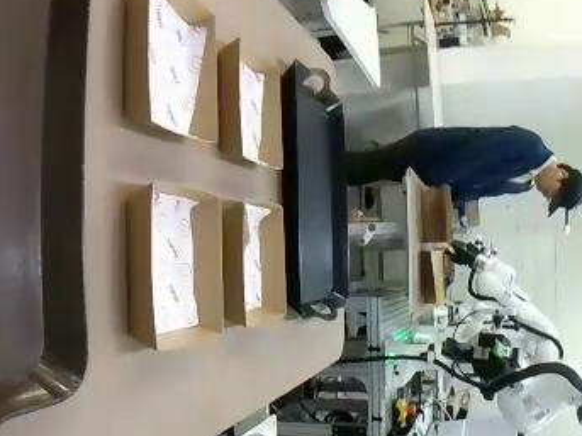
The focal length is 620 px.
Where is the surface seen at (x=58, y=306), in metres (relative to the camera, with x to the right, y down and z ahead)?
(-0.163, 0.059, 0.406)

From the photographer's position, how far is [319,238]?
3.315 feet

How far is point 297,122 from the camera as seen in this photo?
89.4cm

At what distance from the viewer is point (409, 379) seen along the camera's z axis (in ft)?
8.691

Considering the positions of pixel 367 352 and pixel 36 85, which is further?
pixel 367 352

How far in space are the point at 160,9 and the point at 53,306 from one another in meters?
0.314

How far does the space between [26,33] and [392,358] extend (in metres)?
2.241

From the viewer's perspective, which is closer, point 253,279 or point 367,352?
point 253,279

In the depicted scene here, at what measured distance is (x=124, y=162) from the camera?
51.7 cm

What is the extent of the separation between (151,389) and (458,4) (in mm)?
4403

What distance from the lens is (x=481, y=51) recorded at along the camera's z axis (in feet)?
12.909

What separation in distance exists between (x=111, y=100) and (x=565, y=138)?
4.704m

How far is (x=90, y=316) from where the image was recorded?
458mm

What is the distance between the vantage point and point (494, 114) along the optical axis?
4.358 m

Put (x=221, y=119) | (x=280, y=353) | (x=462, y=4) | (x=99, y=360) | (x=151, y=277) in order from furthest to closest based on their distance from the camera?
1. (x=462, y=4)
2. (x=280, y=353)
3. (x=221, y=119)
4. (x=151, y=277)
5. (x=99, y=360)

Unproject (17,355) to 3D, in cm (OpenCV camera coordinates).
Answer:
(-18.3, 8.8, 37.5)

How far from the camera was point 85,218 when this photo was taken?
18.19 inches
